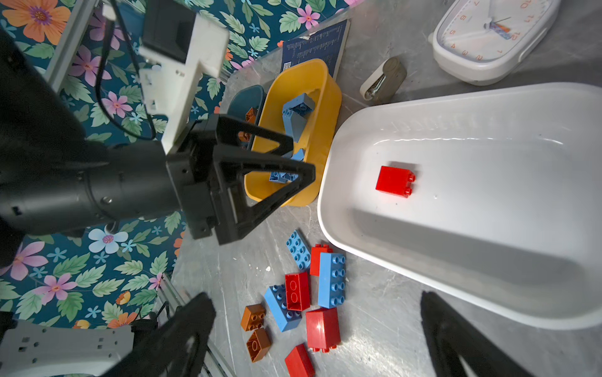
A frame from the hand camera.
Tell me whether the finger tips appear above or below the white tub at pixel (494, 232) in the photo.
below
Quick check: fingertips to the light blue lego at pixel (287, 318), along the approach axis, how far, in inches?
5.4 in
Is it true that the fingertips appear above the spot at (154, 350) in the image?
yes
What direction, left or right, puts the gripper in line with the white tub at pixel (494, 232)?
right
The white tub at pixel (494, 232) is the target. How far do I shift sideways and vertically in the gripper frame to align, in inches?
7.0 in to the right, then 1.7 in down
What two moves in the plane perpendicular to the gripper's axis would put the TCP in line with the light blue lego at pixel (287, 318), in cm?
3.6 cm to the left, then 22.2 cm down
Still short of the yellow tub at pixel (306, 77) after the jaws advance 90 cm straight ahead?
no
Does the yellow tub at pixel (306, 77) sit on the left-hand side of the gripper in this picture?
yes
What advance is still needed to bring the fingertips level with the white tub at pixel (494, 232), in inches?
4.1 in
